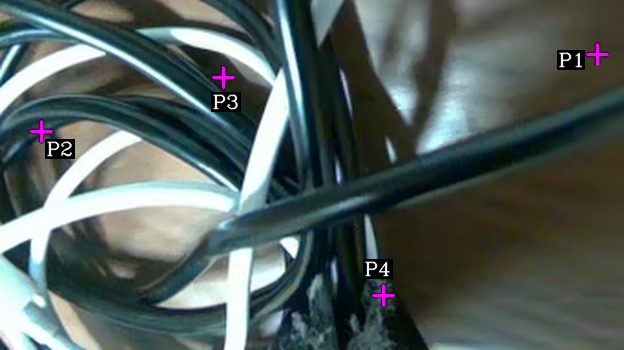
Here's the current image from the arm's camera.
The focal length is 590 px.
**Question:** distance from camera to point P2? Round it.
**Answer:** Around 4 inches

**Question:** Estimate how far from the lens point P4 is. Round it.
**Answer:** Around 3 inches

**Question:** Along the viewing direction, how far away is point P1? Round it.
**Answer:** Around 3 inches

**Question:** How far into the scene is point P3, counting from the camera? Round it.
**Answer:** Around 4 inches

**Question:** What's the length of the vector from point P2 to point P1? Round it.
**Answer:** Around 4 inches

